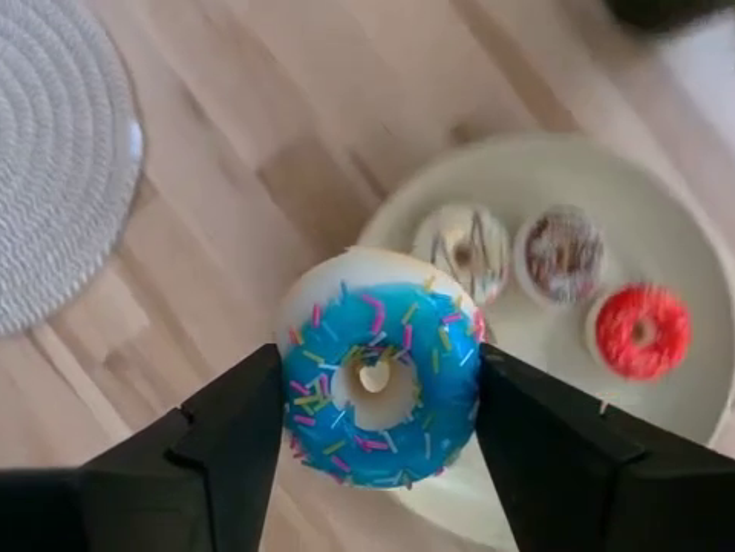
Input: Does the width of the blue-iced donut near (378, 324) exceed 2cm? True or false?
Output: True
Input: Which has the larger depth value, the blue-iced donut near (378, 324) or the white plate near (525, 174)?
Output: white plate
